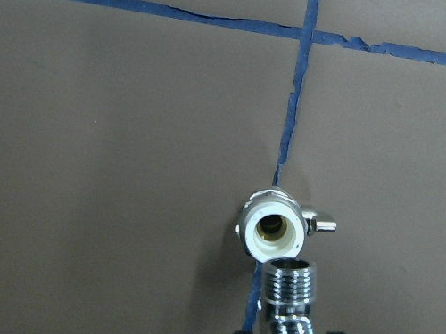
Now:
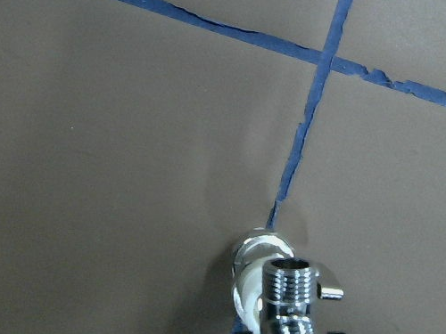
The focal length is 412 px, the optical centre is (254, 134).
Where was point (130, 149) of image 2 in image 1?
[146, 133]
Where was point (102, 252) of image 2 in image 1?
[131, 226]
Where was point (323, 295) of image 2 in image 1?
[318, 228]
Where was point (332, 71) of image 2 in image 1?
[313, 44]
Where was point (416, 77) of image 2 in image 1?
[390, 38]
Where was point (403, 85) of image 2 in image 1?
[380, 47]
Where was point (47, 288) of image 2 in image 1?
[88, 262]
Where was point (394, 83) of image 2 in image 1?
[371, 46]
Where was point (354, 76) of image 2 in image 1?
[334, 45]
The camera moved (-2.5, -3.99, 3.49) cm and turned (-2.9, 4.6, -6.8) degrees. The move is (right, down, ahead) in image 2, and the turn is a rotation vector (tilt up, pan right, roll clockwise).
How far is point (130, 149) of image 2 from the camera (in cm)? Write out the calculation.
Match in image 1: (146, 133)
Lens distortion: small
Corrected for the turn = (146, 133) rotated by (2.9, -4.6, 6.8) degrees = (112, 97)
Shift in y = 97 - 149 = -52 px
Pixels from centre = 97 - 134 = -37 px
Depth = (focal length · move down - pixels from centre · move ahead) / shift = (412 · (-3.99) - (-37) · 3.49) / (-52) = (-1643.88 - (-129.13)) / (-52) = -1514.75 / (-52) = 29.1 cm
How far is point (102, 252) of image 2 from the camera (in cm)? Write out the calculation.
Match in image 1: (131, 226)
Lens distortion: small
Corrected for the turn = (131, 226) rotated by (2.9, -4.6, 6.8) degrees = (86, 189)
Shift in y = 189 - 252 = -63 px
Pixels from centre = 189 - 134 = 55 px
Depth = (focal length · move down - pixels from centre · move ahead) / shift = (412 · (-3.99) - 55 · 3.49) / (-63) = (-1643.88 - 191.95) / (-63) = -1835.83 / (-63) = 29.1 cm
